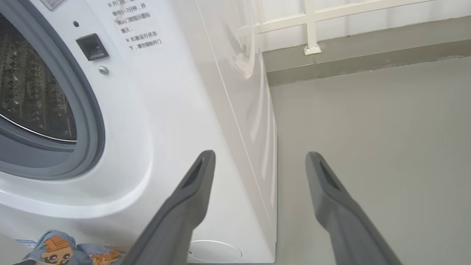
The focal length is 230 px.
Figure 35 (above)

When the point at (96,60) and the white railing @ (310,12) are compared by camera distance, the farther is the white railing @ (310,12).
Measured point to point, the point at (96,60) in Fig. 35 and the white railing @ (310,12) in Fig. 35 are 84.9 cm apart.
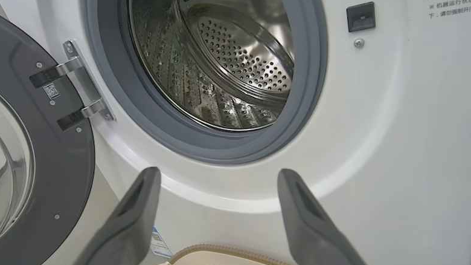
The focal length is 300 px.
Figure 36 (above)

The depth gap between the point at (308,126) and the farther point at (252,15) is 29.2 cm.
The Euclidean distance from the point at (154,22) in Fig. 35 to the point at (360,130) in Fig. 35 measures 66.1 cm.
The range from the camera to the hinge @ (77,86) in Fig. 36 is 44.1 cm.
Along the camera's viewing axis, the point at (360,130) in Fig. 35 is 66.3 cm out.
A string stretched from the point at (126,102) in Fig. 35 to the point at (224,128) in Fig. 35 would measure 10.7 cm.
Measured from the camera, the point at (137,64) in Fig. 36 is 47.5 cm away.
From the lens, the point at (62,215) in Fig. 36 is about 45.8 cm away.
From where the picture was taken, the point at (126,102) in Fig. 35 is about 24.7 cm away.
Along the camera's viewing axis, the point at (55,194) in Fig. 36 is 44.0 cm out.
